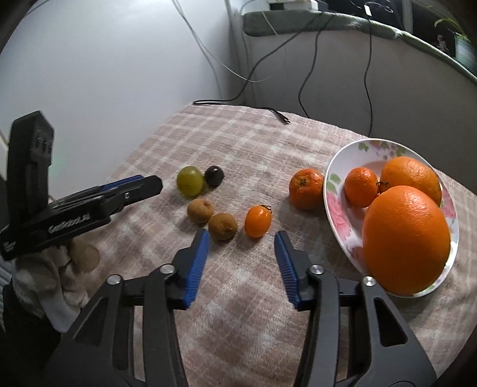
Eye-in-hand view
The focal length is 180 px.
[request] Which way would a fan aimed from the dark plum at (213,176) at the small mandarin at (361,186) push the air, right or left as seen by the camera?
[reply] right
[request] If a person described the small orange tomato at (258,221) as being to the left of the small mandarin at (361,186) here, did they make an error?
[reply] no
